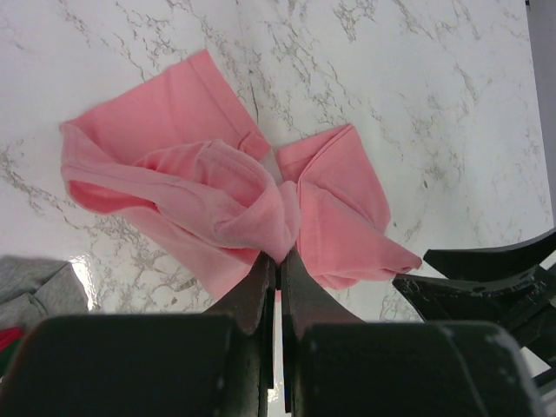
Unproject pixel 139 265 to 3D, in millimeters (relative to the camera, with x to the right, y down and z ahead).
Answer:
(-150, 58, 354)

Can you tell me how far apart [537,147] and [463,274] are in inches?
15.77

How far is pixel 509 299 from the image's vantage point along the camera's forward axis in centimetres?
23.8

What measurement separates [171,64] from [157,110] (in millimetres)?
54

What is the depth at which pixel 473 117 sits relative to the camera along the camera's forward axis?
0.53m

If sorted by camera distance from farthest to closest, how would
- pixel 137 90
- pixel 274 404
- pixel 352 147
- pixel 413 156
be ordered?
pixel 413 156 → pixel 352 147 → pixel 137 90 → pixel 274 404

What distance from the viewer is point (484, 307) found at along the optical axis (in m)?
0.25

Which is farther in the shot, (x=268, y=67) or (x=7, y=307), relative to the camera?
(x=268, y=67)

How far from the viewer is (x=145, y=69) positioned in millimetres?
359

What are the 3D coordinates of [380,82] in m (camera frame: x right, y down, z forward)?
(0.135, -0.176, 0.467)

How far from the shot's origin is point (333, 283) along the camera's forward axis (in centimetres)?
40.0

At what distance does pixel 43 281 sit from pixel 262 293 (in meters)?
0.32

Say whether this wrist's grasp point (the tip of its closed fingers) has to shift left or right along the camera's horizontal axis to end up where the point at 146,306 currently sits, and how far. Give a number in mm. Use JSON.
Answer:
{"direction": "left", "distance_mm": 142}

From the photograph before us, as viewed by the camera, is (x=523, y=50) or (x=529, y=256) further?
(x=523, y=50)

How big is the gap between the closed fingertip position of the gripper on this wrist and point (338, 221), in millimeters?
250

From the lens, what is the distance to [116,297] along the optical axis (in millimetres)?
346

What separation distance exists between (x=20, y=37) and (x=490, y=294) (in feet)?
1.52

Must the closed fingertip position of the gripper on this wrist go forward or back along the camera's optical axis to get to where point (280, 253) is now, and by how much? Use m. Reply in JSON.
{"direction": "back", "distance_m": 0.021}

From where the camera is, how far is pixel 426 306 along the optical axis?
0.29 meters

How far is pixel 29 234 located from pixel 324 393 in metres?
0.38

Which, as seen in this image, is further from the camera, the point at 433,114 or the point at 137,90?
the point at 433,114

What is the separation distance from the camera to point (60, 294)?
1.031 ft

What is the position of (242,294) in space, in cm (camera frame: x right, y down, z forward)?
(-1.1, 2.2, 8.9)

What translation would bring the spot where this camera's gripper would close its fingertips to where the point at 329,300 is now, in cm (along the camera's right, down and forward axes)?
(1.3, 0.4, -6.3)

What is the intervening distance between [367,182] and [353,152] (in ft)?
0.15

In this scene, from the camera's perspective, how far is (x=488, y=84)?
1.779 ft

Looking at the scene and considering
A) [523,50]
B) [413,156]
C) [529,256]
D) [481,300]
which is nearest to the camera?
[481,300]
